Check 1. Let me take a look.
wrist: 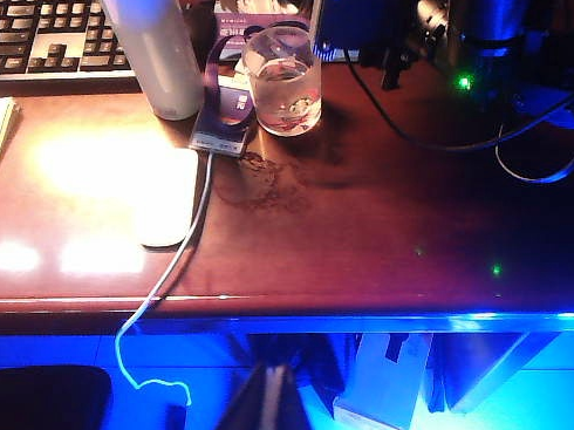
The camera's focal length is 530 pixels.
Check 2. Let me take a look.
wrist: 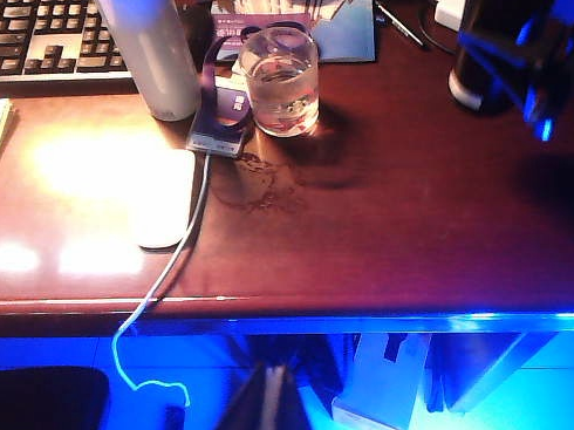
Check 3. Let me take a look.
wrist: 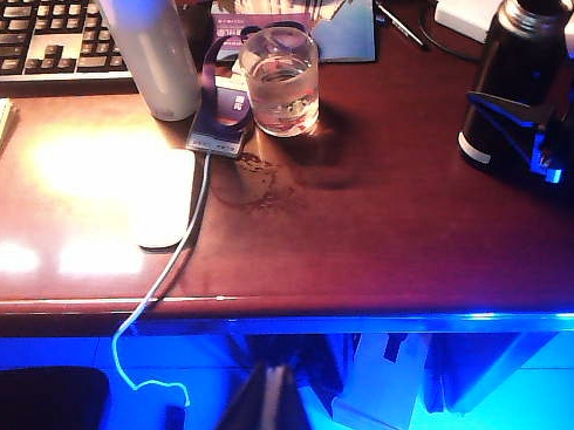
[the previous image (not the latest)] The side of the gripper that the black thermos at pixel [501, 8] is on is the right.
